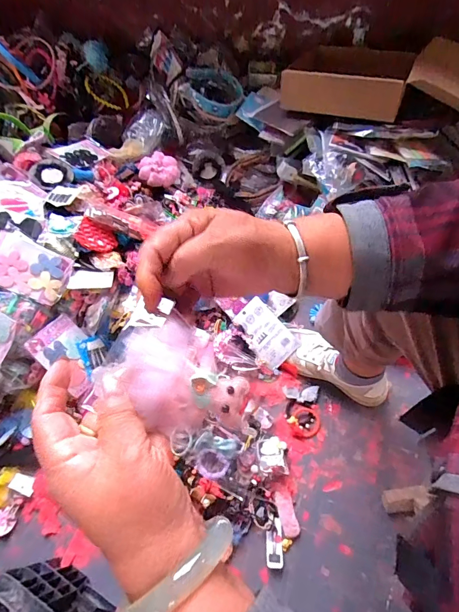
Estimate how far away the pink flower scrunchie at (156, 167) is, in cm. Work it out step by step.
Opposite edges: (137, 169), (180, 169)
Real size ≈ 10.5 cm
Size in the image = 180 − 137 = 43 px
Focal length ≈ 380 px
Depth = focal length × real size / size in the image = 380 × 10.5 / 43 = 92.8 cm
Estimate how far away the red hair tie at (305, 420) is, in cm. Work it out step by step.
Opposite edges: (287, 422), (320, 422)
Real size ≈ 6.6 cm
Size in the image = 320 − 287 = 33 px
Depth = focal length × real size / size in the image = 380 × 6.6 / 33 = 76.0 cm
